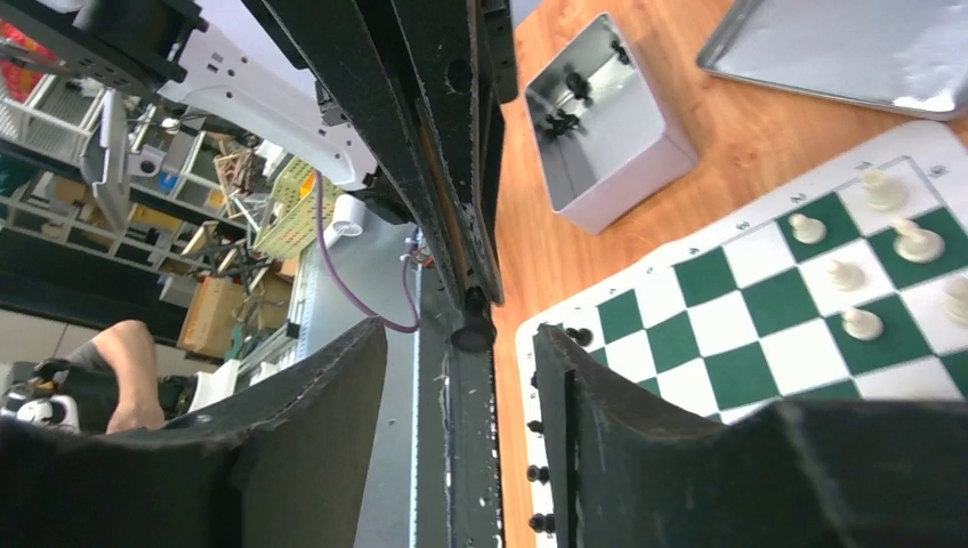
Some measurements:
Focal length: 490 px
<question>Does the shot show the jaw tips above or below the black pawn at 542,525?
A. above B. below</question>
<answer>A</answer>
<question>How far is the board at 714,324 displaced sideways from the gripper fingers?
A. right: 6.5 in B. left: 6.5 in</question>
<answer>A</answer>
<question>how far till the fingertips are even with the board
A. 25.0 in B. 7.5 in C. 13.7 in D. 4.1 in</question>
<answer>D</answer>
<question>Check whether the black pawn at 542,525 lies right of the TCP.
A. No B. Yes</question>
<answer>B</answer>
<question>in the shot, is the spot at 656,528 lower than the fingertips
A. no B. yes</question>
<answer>B</answer>
